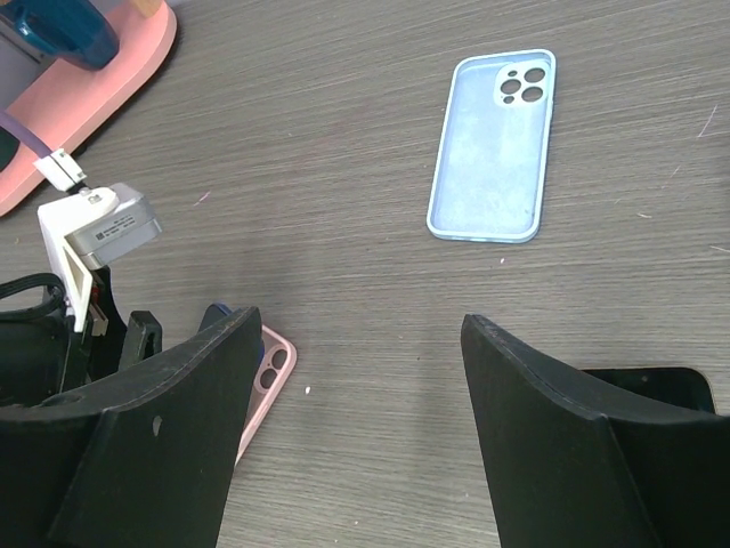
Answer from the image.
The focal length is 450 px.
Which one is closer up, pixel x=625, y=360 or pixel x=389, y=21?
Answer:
pixel x=625, y=360
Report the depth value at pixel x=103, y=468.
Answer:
~6 centimetres
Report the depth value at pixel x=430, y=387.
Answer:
~30 centimetres
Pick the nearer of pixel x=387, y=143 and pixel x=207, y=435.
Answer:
pixel x=207, y=435
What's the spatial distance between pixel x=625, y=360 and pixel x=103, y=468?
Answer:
~28 centimetres
